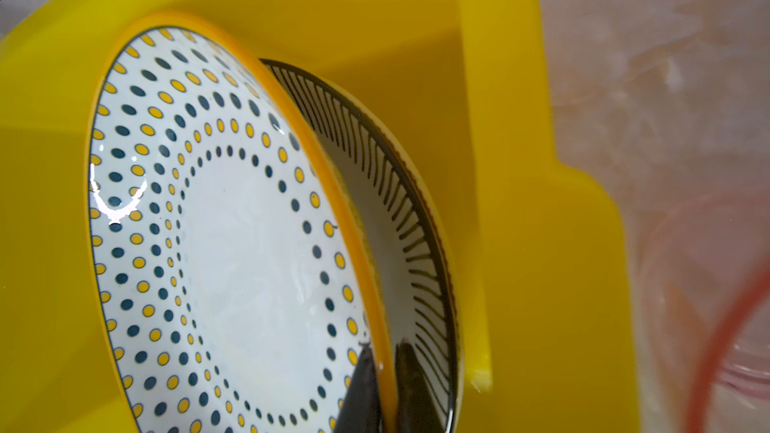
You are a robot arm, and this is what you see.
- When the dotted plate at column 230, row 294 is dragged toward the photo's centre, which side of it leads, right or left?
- right
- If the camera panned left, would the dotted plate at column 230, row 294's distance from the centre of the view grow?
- no
